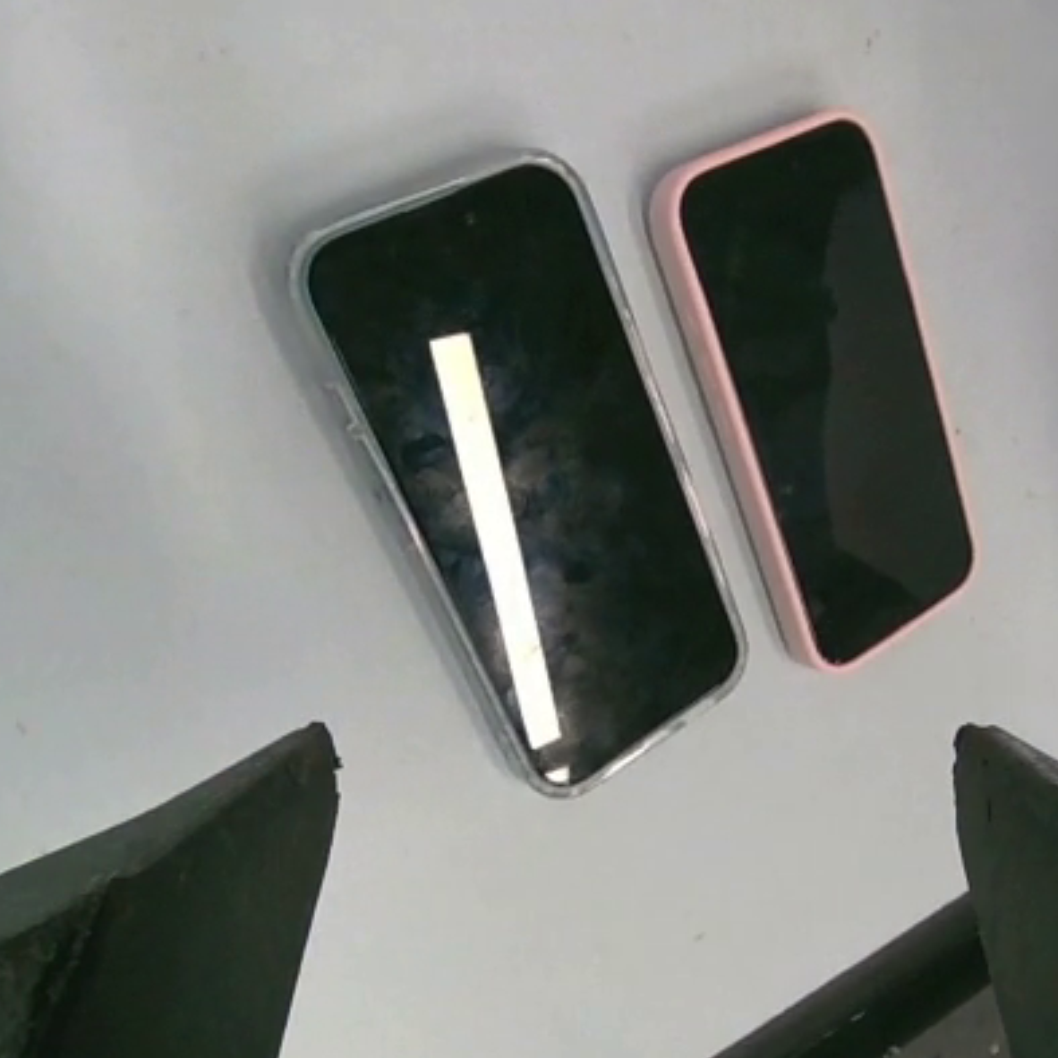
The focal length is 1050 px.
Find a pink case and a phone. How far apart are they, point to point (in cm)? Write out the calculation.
Pink case: at (664, 205), depth ≈ 26.4 cm
Phone: at (772, 229), depth ≈ 27.9 cm
Offset across the image ≈ 2.9 cm
Depth offset = 27.9 - 26.4 = 1.5 cm
Distance = √(offset across the image² + depth offset²) = √(2.9² + 1.5²) = 3.3 cm
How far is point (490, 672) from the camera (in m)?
0.260
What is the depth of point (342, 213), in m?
0.231
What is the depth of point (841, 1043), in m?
0.366
